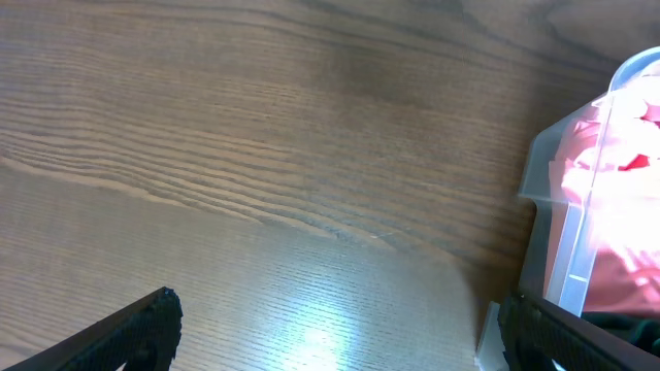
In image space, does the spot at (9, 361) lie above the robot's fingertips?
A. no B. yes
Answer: A
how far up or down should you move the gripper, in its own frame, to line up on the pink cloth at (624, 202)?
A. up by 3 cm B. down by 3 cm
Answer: B
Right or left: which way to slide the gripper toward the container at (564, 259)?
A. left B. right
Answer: B
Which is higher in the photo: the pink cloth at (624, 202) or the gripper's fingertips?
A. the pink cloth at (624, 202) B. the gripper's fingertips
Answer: A
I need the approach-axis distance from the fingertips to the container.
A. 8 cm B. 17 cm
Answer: A
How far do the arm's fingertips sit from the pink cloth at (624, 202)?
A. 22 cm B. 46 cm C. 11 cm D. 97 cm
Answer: A
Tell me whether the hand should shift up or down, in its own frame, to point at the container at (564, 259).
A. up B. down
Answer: B
